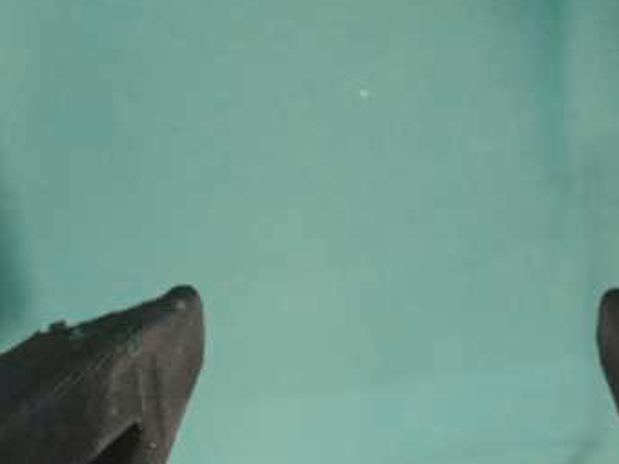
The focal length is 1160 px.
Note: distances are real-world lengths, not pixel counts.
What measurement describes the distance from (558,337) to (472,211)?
52mm

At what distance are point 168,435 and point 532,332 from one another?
22.1 cm

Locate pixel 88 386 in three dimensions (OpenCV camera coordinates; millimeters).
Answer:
(-24, 17, 126)

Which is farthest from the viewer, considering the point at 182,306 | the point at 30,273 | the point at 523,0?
the point at 30,273

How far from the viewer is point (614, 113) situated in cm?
32.7

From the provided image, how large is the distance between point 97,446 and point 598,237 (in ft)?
0.793

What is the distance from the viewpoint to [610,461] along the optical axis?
378 mm

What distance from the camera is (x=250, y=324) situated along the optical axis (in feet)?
1.170

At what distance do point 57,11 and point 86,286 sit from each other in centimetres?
8.2

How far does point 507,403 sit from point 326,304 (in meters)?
0.068

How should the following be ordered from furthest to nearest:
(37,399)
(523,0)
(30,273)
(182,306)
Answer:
1. (30,273)
2. (523,0)
3. (182,306)
4. (37,399)

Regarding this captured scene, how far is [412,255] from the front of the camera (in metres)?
0.346

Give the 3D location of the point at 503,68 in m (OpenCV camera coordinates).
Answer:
(0.054, -0.046, 0.322)

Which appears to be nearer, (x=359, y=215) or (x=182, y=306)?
(x=182, y=306)

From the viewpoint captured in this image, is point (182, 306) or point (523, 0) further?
point (523, 0)

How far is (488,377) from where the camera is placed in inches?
14.33

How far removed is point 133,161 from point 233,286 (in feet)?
0.159

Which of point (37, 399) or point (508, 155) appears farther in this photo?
point (508, 155)

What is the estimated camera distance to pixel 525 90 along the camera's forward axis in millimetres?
325

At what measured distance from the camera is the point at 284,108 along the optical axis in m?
0.328

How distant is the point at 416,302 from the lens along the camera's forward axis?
35.3 centimetres

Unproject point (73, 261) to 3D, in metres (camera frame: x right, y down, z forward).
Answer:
(-0.069, 0.009, 0.348)

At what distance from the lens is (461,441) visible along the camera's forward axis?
14.75 inches
